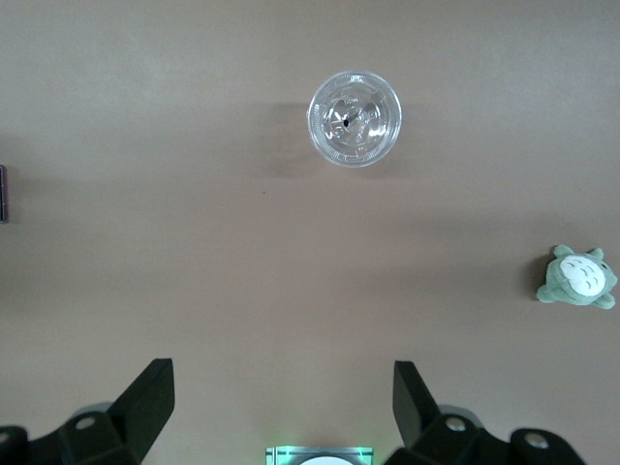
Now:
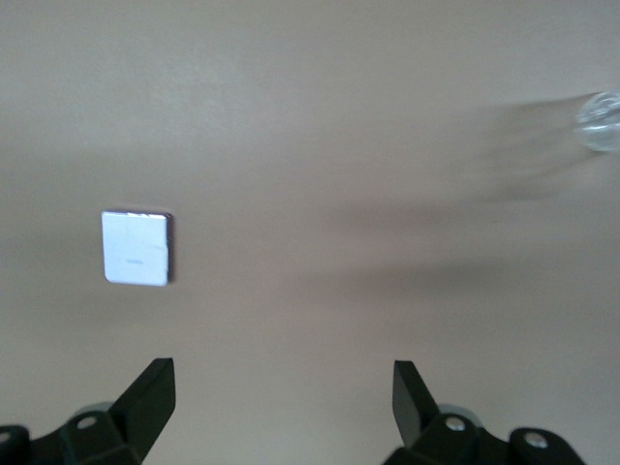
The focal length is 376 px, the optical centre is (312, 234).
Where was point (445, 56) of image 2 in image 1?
[221, 63]
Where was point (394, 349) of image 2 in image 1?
[193, 292]
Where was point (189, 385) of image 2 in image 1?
[26, 314]
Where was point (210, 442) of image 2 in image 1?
[46, 364]
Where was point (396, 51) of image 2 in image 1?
[184, 55]
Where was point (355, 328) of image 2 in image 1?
[161, 273]
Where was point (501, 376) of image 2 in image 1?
[278, 318]
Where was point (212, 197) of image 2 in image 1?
[41, 158]
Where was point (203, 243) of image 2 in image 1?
[35, 195]
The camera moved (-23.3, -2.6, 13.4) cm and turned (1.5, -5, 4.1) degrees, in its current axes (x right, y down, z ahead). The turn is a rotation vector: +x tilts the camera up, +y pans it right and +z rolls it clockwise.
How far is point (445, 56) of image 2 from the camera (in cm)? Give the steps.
In image 1: (221, 63)
Lens distortion: small
With the camera's turn undone = (221, 63) rotated by (-1.5, 5, -4.1) degrees = (245, 83)
Disparity in x = 245 - 445 = -200 px
Pixels from centre = 245 - 312 = -67 px
Depth = (focal length * move right - pixels from centre * move ahead) / disparity = (376 * (-23.3) - (-67) * 13.4) / (-200) = (-8760.8 - (-897.8)) / (-200) = -7863 / (-200) = 39.3 cm
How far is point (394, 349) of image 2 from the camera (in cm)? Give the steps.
In image 1: (193, 292)
Lens distortion: small
With the camera's turn undone = (193, 292) rotated by (-1.5, 5, -4.1) degrees = (232, 308)
Disparity in x = 232 - 394 = -162 px
Pixels from centre = 232 - 312 = -80 px
Depth = (focal length * move right - pixels from centre * move ahead) / disparity = (376 * (-23.3) - (-80) * 13.4) / (-162) = (-8760.8 - (-1072)) / (-162) = -7688.8 / (-162) = 47.5 cm
